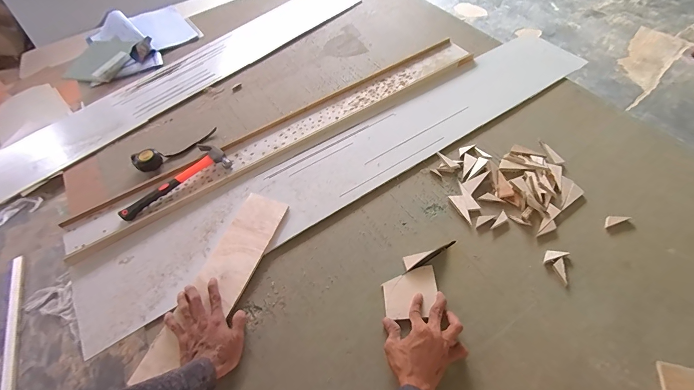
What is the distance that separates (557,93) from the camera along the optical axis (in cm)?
89.3

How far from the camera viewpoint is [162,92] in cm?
101.0

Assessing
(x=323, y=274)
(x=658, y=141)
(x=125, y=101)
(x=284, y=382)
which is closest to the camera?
(x=284, y=382)

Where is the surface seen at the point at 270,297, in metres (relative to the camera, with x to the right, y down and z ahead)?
(-0.149, 0.201, 0.644)

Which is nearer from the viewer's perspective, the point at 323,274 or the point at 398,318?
the point at 398,318

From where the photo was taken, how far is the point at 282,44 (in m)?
1.111

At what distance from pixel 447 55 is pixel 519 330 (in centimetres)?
77.9

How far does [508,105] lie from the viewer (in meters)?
0.879

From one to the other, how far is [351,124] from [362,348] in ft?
1.787

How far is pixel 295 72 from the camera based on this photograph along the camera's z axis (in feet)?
3.396

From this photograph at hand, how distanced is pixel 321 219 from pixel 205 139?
16.91 inches

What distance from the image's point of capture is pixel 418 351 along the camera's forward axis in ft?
1.672

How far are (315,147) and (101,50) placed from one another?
93.2 cm

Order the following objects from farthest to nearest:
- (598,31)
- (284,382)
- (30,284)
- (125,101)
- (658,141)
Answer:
(598,31)
(30,284)
(125,101)
(658,141)
(284,382)

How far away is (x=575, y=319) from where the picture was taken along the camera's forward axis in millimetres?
581

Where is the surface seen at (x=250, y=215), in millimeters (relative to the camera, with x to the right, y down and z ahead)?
(-213, 46, 728)

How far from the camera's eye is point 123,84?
1.068 m

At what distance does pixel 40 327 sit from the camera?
137.9 centimetres

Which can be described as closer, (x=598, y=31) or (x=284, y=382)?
(x=284, y=382)

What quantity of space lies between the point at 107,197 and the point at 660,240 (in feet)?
3.892

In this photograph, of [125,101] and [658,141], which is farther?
[125,101]

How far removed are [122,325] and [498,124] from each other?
954 mm

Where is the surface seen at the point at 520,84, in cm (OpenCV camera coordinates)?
(48.1, -30.7, 91.0)
